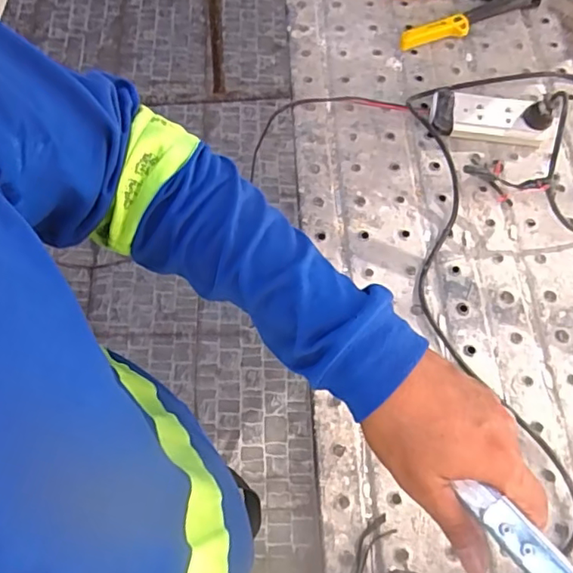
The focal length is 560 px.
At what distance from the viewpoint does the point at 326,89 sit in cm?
78.3

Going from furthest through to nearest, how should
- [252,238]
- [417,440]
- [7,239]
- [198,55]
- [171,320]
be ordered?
[198,55] > [171,320] > [252,238] > [417,440] > [7,239]

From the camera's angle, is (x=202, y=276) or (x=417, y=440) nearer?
(x=417, y=440)

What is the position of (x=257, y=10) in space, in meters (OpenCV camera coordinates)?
(-0.119, -1.130, 2.283)

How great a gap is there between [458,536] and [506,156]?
585mm

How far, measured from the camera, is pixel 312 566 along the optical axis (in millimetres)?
1366

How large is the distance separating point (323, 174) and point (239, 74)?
1563 millimetres

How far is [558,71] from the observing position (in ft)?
2.684

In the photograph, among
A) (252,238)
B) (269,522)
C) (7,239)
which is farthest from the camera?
(269,522)

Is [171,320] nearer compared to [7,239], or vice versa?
[7,239]

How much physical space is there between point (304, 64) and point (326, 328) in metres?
0.616

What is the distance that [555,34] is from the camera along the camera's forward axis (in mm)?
860

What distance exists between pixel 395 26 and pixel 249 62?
1381 mm

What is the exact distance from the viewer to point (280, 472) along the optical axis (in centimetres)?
145.8

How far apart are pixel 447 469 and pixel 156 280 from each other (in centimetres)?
145.2

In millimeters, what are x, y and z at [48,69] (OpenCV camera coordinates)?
(-124, -113, 290)

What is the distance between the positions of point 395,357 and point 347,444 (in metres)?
0.301

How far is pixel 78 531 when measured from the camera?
0.238m

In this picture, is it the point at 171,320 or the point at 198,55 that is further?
the point at 198,55

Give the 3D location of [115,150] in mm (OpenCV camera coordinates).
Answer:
(-101, -80, 328)

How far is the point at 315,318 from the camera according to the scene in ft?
1.024

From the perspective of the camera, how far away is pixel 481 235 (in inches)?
27.44

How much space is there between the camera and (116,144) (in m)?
0.326
